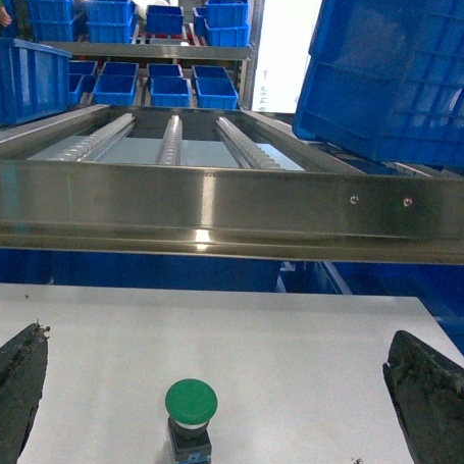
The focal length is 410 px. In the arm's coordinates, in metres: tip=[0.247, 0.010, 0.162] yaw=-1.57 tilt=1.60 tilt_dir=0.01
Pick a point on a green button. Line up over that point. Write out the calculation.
Green button: at (190, 426)
Where the gripper would land: below the picture
Offset right in the picture ≈ 0.004 m
Offset up in the picture ≈ 0.107 m
Picture right, in the arm's axes = (cos(yaw), sin(yaw)) = (cos(-1.57), sin(-1.57)) = (0.001, -1.000)
Picture up, in the arm's axes = (-sin(yaw), cos(yaw)) = (1.000, 0.001)
Move = offset right × picture right + offset up × picture up = 0.004 × (0.001, -1.000) + 0.107 × (1.000, 0.001) = (0.107, -0.004) m
Target = tip + move = (0.247, 0.010) + (0.107, -0.004) = (0.354, 0.006) m
Distance to move = √(0.107² + (-0.004)²) = 0.107 m
Already lined up (within 0.02 m)? 0.107 ≥ 0.02, so no
